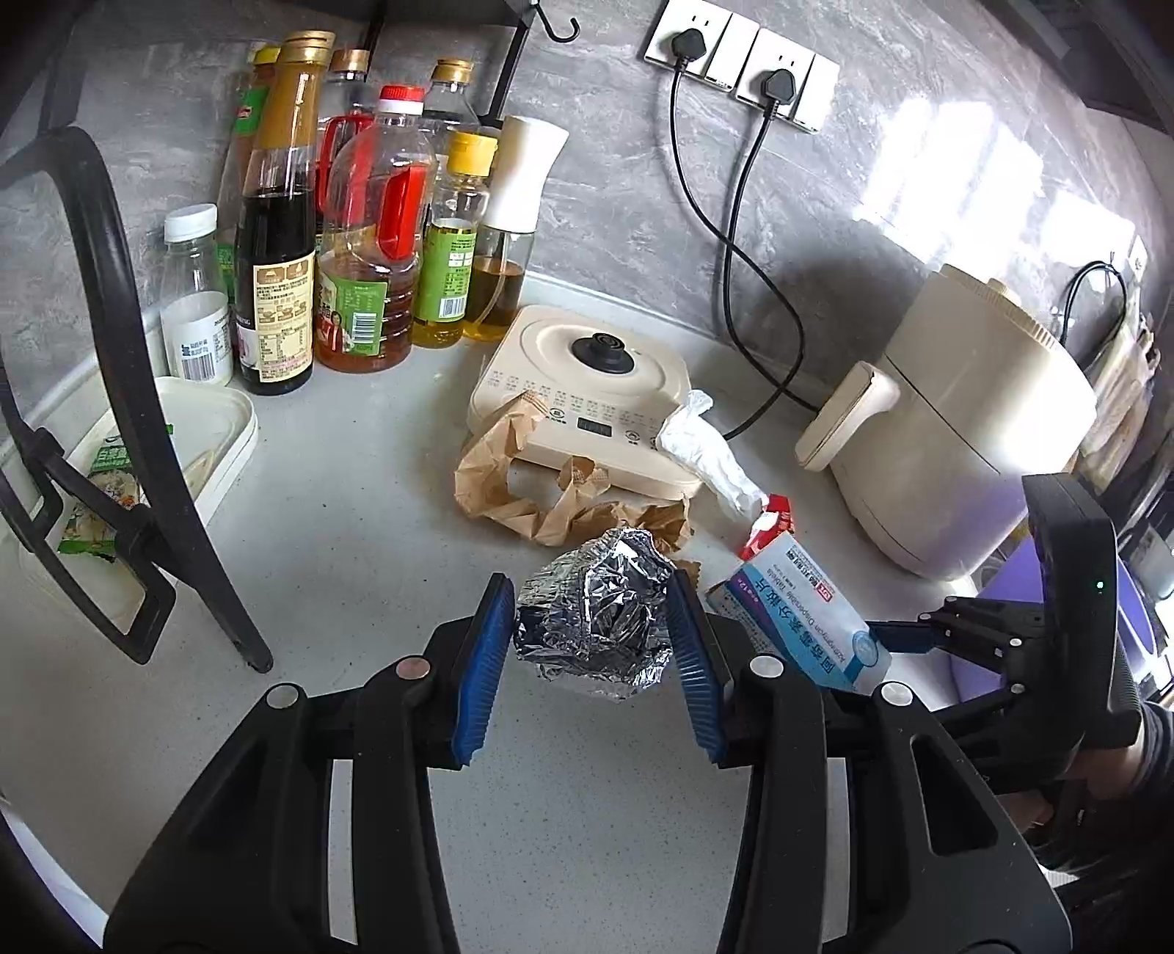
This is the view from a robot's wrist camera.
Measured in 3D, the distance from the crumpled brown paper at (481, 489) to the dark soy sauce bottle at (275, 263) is 0.19 m.
